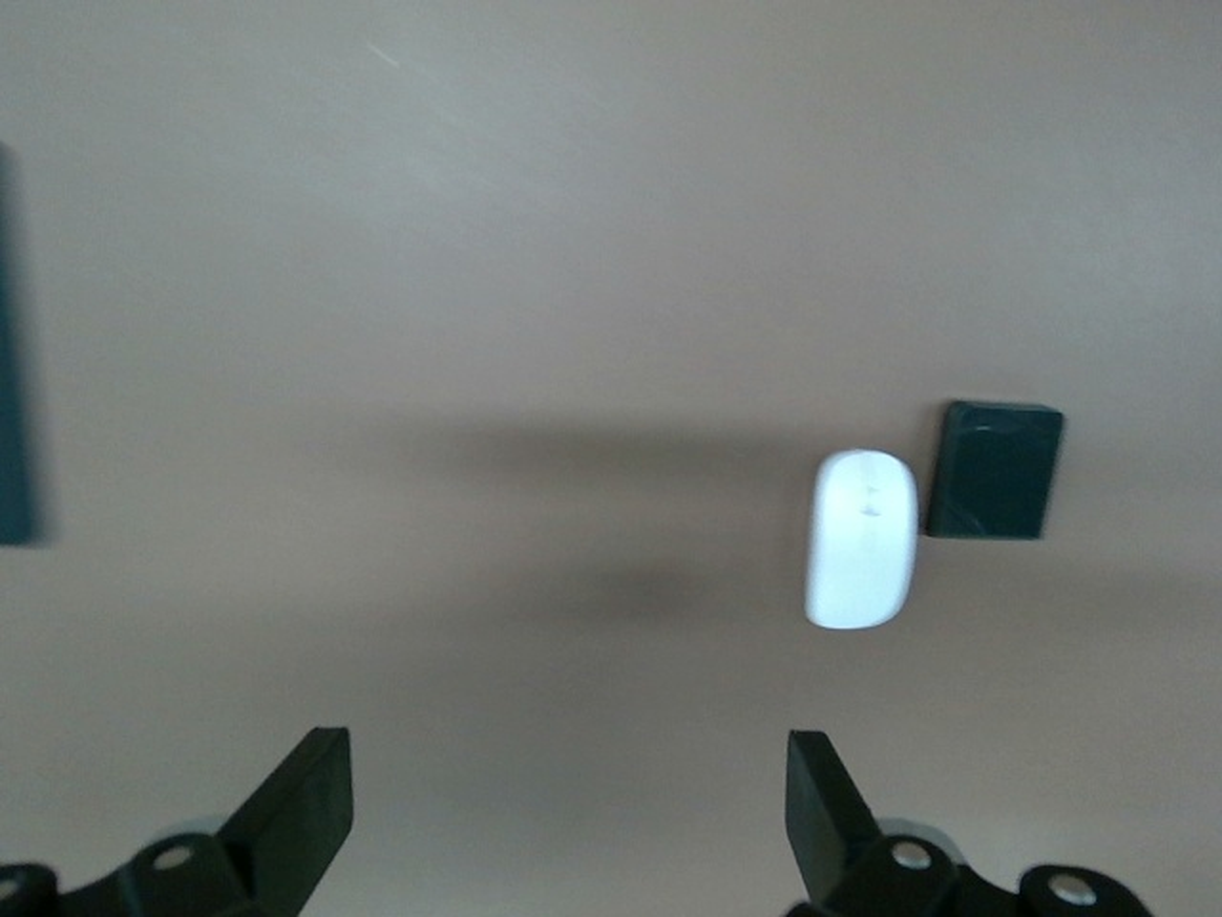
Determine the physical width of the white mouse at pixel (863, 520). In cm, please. 6 cm
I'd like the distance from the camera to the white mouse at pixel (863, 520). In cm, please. 42 cm
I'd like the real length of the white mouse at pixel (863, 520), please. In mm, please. 108 mm
